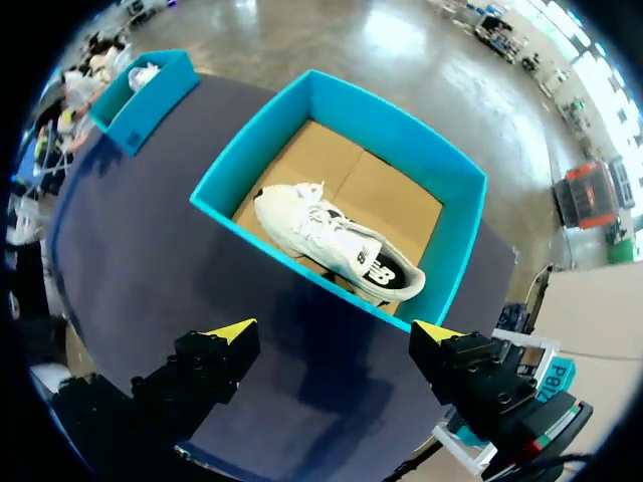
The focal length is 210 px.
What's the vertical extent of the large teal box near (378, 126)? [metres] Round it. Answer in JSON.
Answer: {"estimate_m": 0.13}
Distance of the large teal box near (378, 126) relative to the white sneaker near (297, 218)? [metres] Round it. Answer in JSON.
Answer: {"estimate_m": 0.23}
